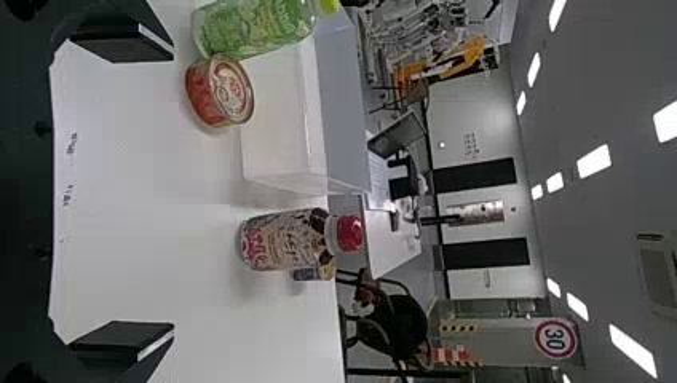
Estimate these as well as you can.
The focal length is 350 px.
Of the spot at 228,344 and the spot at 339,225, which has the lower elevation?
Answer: The spot at 228,344
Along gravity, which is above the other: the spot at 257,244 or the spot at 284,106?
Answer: The spot at 284,106
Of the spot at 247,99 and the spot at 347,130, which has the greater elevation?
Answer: The spot at 347,130
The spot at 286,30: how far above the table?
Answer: Approximately 100mm
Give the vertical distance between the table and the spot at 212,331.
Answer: Approximately 0mm
